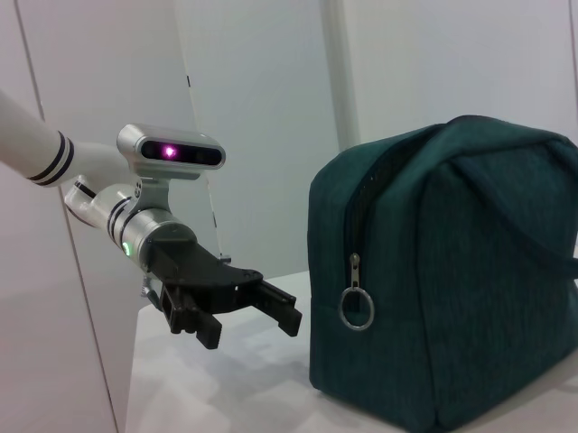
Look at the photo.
<question>Depth of the surface at (84, 384) from the viewer?</question>
<answer>I'd say 1.36m.</answer>
<question>Depth of the surface at (159, 106) from the viewer?</question>
<answer>I'd say 1.35m.</answer>
<question>Depth of the surface at (244, 107) from the viewer?</question>
<answer>I'd say 1.34m.</answer>
<question>Depth of the surface at (285, 215) from the viewer?</question>
<answer>I'd say 1.36m.</answer>
<question>Depth of the surface at (365, 124) from the viewer?</question>
<answer>I'd say 1.23m.</answer>
<question>Depth of the surface at (217, 203) from the viewer?</question>
<answer>I'd say 1.35m.</answer>
<question>How far back from the lens is the surface at (301, 355)?</question>
<answer>About 0.53m from the camera.</answer>
<question>Report the point-to-point distance between the surface at (217, 203) and the surface at (301, 355).</question>
<answer>Approximately 0.87m.</answer>
